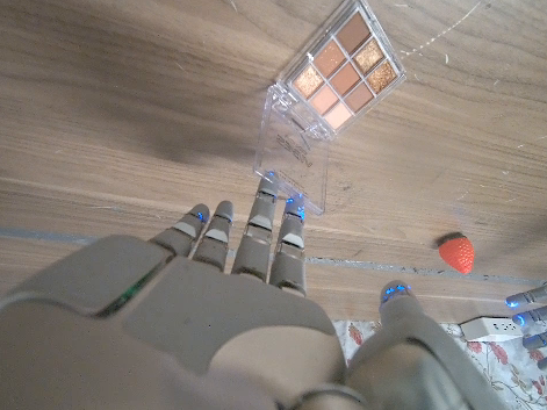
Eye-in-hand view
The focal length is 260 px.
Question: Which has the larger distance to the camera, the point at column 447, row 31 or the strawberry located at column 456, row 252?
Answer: the strawberry located at column 456, row 252

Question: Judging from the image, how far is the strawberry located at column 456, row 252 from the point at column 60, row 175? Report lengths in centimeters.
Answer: 48.0 centimeters

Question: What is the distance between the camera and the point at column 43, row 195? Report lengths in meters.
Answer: 0.265 meters

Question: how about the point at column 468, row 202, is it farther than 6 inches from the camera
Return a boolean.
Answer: true

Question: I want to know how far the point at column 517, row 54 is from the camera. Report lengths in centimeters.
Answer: 19.5 centimeters

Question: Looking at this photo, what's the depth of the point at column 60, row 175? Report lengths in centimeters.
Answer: 24.7 centimeters

